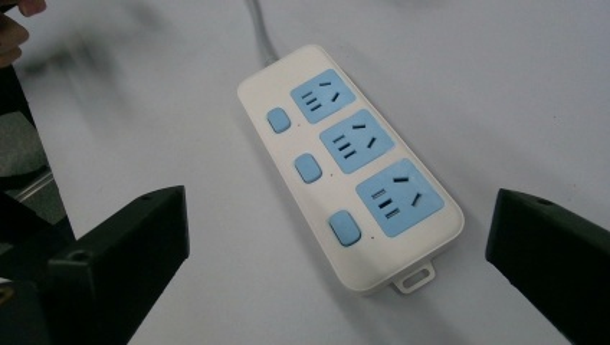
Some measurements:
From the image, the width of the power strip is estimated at 6.8 cm.
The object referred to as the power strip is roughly 17.4 cm long.
